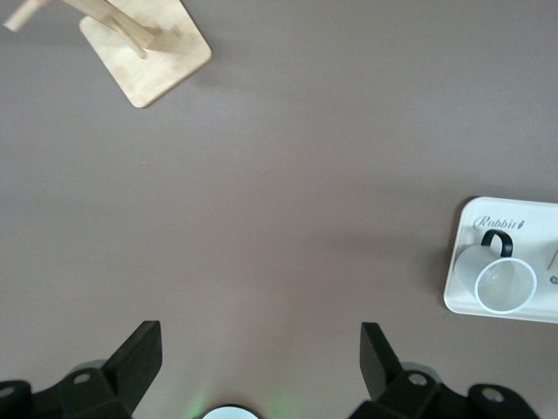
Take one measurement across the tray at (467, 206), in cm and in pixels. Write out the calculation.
Actual size ≈ 20.3 cm
Edges: (499, 317), (511, 199)
Apparent size = sqrt((511 - 499)^2 + (317 - 199)^2) = 119 px
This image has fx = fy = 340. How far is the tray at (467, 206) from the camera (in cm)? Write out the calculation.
Distance from the camera = focal length * actual size / apparent size = 340 * 20.3 / 119 = 58.0 cm
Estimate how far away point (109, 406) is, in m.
0.085
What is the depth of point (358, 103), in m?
0.559
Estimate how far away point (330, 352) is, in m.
0.665
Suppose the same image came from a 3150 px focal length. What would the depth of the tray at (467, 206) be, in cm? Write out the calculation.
Distance from the camera = focal length * actual size / apparent size = 3150 * 20.3 / 119 = 537.4 cm
